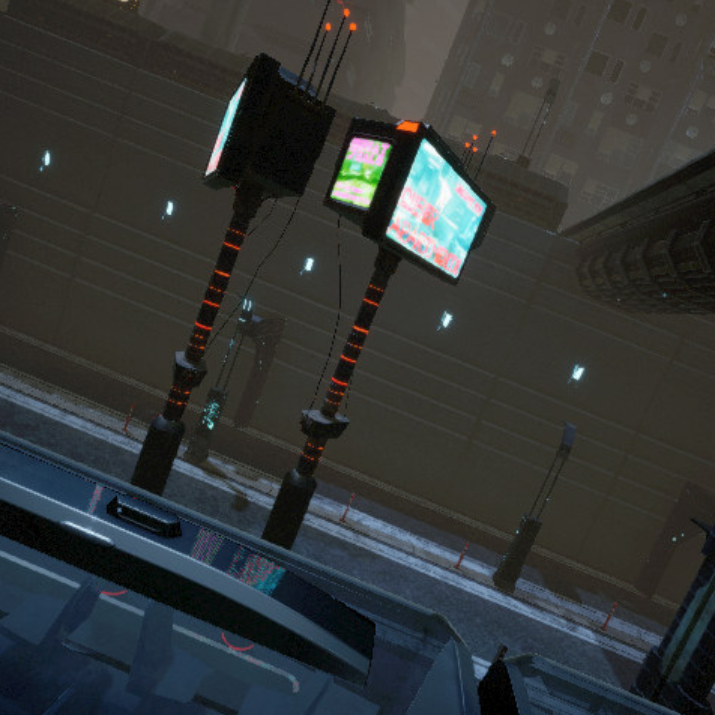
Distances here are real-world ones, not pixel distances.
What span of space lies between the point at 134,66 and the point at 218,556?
2233cm

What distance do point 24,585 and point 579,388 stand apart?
18623 millimetres

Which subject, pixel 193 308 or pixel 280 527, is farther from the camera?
pixel 193 308

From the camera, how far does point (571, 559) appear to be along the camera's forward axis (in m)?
19.5

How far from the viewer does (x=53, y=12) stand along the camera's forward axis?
20.6 metres

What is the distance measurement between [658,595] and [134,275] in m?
25.5

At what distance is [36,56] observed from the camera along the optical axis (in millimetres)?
20123

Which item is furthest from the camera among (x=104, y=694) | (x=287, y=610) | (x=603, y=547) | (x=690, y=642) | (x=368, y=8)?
(x=368, y=8)

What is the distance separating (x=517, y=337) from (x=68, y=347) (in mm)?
18975

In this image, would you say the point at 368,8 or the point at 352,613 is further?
the point at 368,8

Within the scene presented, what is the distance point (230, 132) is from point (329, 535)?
458 inches

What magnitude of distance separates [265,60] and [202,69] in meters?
16.9

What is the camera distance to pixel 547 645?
42.5ft

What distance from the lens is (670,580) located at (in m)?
19.2

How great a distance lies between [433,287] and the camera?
19.2 meters

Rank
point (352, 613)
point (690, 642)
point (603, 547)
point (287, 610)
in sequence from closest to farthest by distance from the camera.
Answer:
point (287, 610) → point (352, 613) → point (690, 642) → point (603, 547)

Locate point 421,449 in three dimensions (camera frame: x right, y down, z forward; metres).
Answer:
(2.72, 3.86, 19.95)

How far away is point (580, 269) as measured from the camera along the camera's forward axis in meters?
17.4

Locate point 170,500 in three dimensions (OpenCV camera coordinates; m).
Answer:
(-4.98, 3.86, 13.25)

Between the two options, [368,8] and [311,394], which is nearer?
[311,394]

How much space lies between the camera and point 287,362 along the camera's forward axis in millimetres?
20294

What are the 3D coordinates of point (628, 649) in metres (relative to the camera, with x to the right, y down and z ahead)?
(8.36, 8.98, 14.25)

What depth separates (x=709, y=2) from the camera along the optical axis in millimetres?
26600
